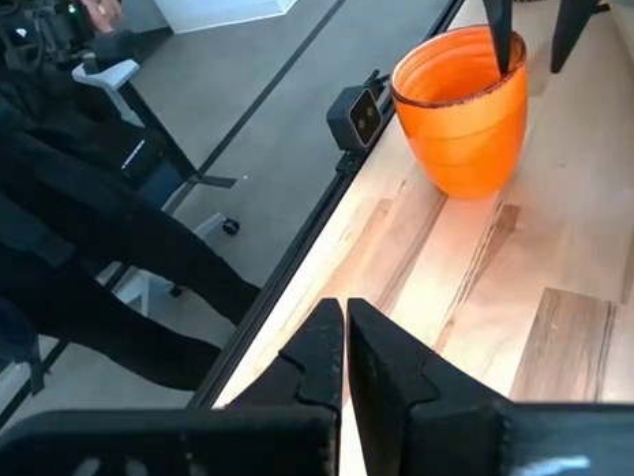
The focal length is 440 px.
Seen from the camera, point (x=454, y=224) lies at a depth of 35 centimeters.
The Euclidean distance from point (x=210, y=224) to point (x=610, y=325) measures 163 centimeters.
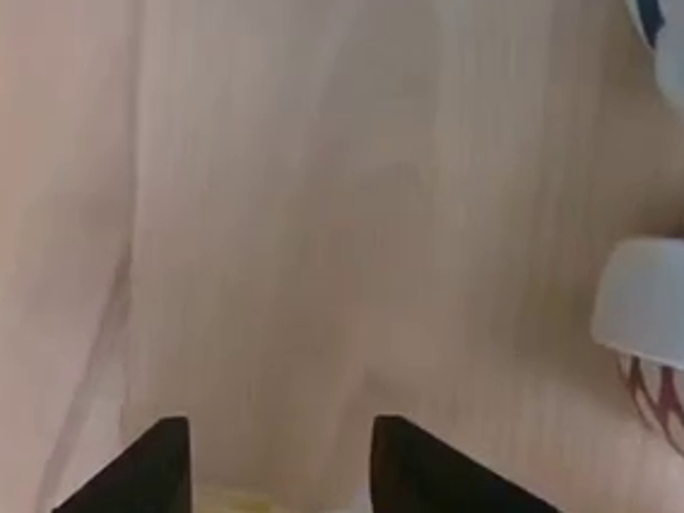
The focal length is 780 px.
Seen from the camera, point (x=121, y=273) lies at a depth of 23 centimeters.
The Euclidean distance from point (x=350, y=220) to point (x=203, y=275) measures 4 centimeters.
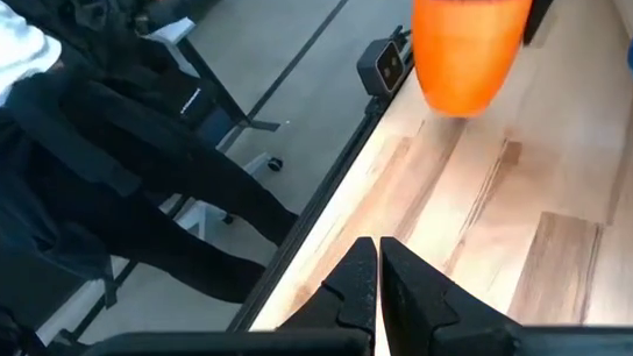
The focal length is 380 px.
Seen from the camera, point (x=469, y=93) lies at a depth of 29 centimeters.
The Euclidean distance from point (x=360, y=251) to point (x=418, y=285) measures 2 centimeters.
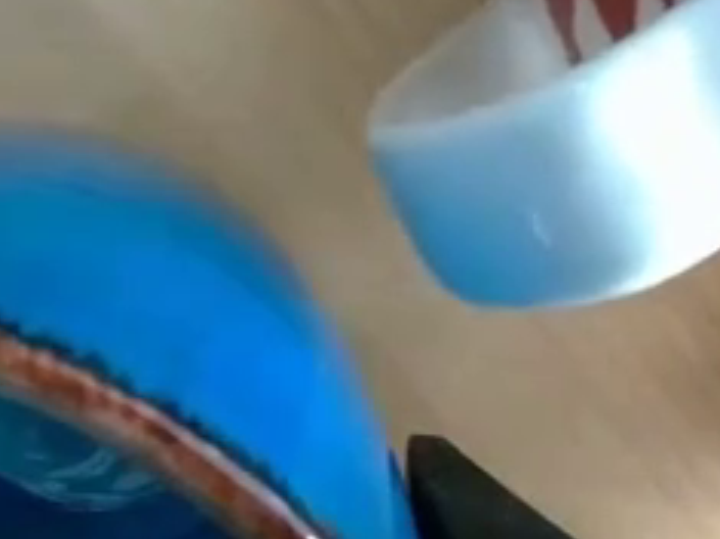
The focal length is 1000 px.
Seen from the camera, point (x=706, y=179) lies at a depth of 8 centimeters.
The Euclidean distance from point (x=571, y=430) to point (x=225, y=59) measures 9 centimeters.
